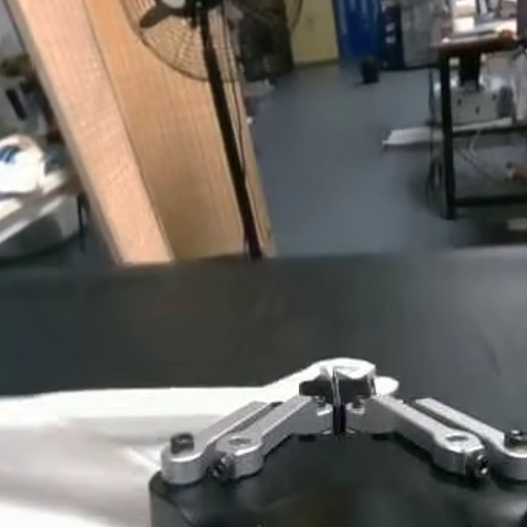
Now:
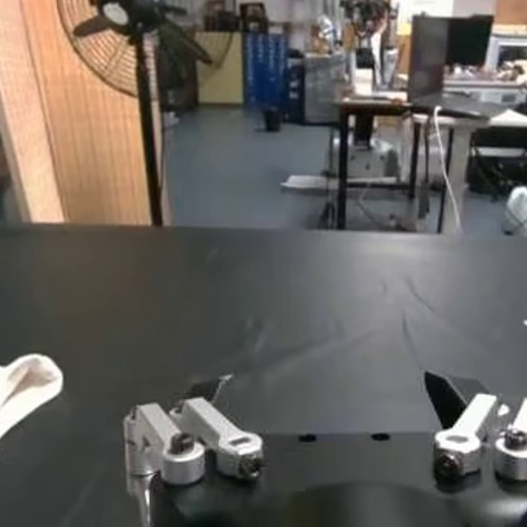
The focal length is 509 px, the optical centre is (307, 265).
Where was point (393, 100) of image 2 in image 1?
[501, 33]
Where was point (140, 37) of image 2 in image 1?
[203, 17]
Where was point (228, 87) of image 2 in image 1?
[321, 43]
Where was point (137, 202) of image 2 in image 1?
[229, 189]
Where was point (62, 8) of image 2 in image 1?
[125, 1]
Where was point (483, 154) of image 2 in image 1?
out of view
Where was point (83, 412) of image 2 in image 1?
out of view
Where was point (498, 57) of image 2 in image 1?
out of view
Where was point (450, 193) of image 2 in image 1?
out of view
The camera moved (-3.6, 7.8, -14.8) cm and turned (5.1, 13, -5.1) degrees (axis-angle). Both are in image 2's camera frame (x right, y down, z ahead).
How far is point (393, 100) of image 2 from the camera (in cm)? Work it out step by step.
Same point in image 1: (501, 33)
Lens distortion: small
With the camera's turn undone = (501, 33) rotated by (-5.1, -13, 5.1) degrees = (389, 109)
Disparity in y = 109 − 100 = 9 px, too small to triangulate
Estimated depth ≈ 201.6 cm
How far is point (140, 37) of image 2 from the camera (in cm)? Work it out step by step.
Same point in image 1: (203, 17)
Lens distortion: small
With the camera's turn undone = (203, 17) rotated by (-5.1, -13, 5.1) degrees = (104, 42)
Disparity in x = 104 − 140 = -36 px
Pixels from centre = 104 − 307 = -203 px
Depth = (focal length × move right − pixels from centre × move ahead) ÷ disparity = (509 × (-3.6) − (-203) × (-14.8)) ÷ (-36) = (-1832.4 − 3004.4) ÷ (-36) = -4836.8 ÷ (-36) = 134.4 cm
